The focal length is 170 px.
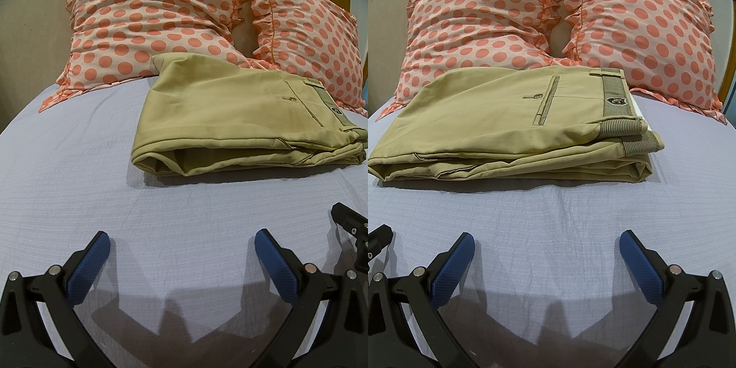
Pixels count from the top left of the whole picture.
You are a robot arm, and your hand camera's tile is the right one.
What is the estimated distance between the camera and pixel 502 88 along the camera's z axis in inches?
8.44

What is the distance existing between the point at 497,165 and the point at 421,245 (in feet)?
0.307

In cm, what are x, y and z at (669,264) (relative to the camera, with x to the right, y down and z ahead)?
(9.1, 6.1, 10.1)

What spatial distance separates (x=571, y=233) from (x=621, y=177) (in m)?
0.069

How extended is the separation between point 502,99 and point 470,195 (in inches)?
4.86

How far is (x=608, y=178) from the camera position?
0.484ft

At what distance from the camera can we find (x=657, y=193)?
14.1 cm

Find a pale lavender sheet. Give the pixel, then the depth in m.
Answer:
[576, 226], 0.123 m

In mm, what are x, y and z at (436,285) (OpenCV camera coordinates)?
(-50, 45, 54)

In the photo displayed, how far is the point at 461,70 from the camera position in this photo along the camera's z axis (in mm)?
216

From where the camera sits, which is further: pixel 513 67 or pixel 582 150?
pixel 513 67

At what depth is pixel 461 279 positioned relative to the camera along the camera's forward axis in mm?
95

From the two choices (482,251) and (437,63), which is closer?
(482,251)

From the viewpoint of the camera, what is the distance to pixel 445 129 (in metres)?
0.148

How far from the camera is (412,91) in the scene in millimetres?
277

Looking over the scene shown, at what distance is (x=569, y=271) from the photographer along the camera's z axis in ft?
0.339

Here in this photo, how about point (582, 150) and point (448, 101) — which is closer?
point (582, 150)

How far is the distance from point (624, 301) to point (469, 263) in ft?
0.357
